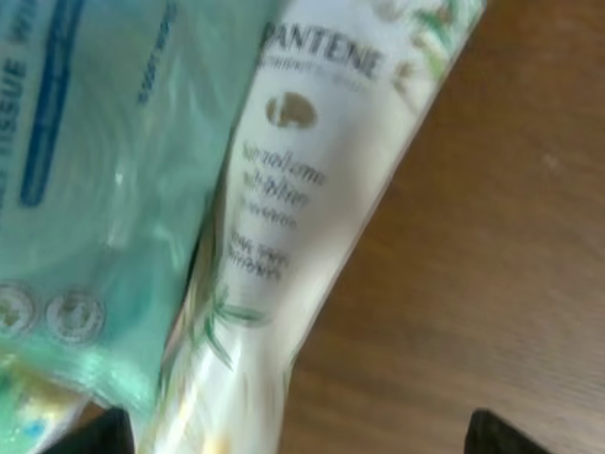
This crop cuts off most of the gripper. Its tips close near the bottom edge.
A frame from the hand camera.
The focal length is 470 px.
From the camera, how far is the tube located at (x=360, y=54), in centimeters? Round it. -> Looks like 10 centimeters.
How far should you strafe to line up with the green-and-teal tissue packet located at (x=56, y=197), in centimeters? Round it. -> About 6 centimeters left.
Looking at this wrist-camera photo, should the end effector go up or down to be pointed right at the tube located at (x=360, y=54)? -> That's a move up.
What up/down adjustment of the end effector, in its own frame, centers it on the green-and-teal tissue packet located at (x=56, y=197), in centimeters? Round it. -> It's 4 centimeters up in the gripper's frame.
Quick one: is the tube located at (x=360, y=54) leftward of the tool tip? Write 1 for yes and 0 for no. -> 0
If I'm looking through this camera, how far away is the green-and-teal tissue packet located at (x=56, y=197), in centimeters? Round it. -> Depth: 11 centimeters.
